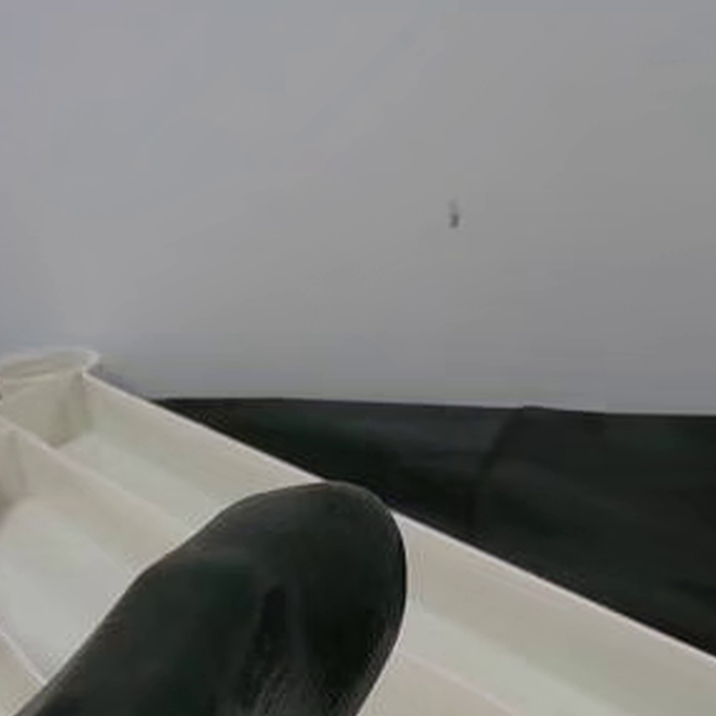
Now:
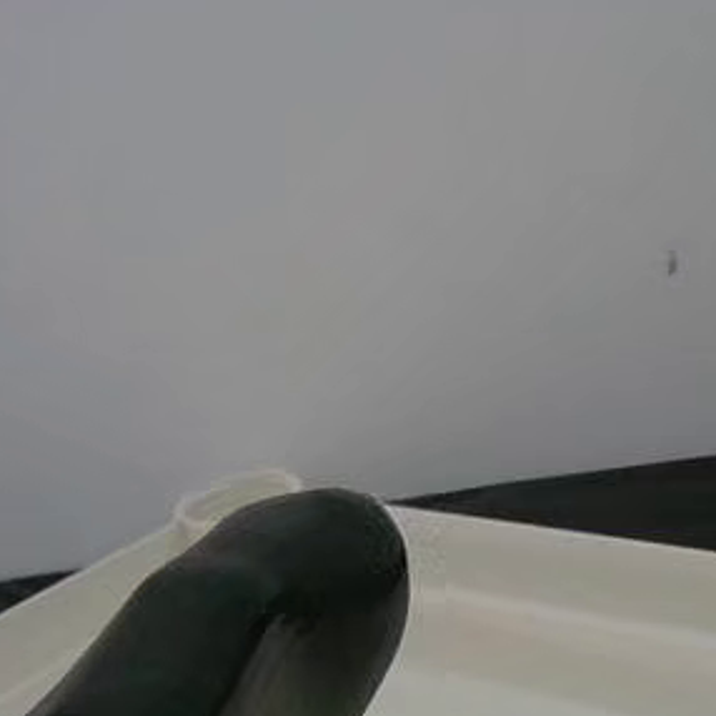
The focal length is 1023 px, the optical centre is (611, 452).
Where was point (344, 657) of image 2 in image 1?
on the gripper
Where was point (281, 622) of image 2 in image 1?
on the gripper
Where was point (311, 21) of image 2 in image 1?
out of view
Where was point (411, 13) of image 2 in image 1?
out of view
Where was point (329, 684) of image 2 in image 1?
on the gripper
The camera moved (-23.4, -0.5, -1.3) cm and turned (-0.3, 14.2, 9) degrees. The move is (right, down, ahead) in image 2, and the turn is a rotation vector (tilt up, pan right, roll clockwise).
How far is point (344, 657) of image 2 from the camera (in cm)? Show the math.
In image 1: it moves with the camera, so can't triangulate
Estimated depth ≈ 8.6 cm
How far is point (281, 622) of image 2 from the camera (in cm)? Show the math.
In image 1: it moves with the camera, so can't triangulate
Estimated depth ≈ 7.2 cm
